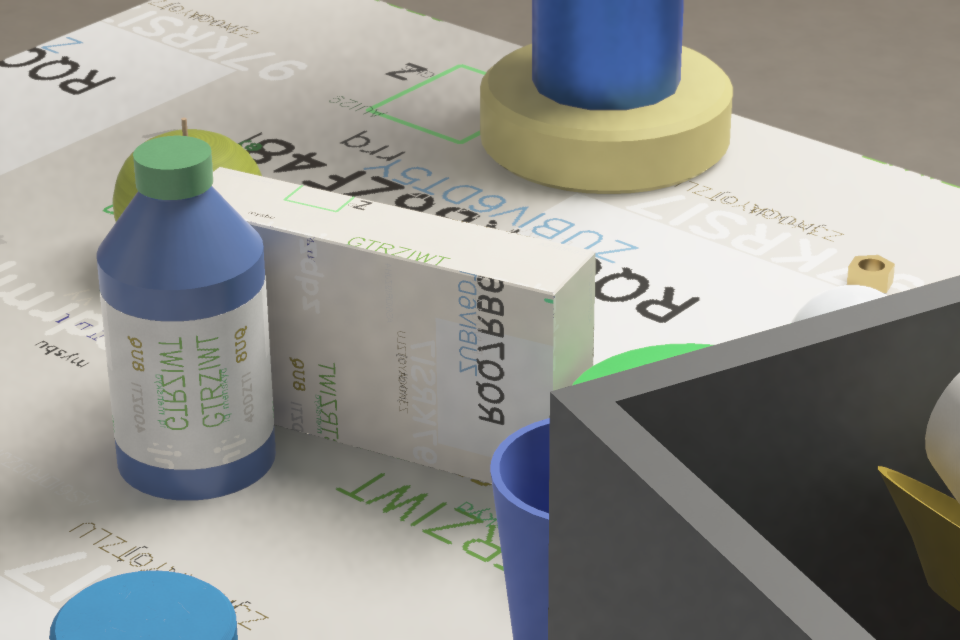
The segment joining the bottle at (x=186, y=331) and the nut at (x=871, y=272) has a length of 34.5cm.
In this image, the depth of the nut at (x=871, y=272) is roughly 109.3cm.
The box at (x=412, y=323) lies at roughly 94.1cm from the camera.
The box at (x=412, y=323) and the surface at (x=123, y=575) are 22.7cm apart.
The surface at (x=514, y=470) lies at roughly 81.2cm from the camera.
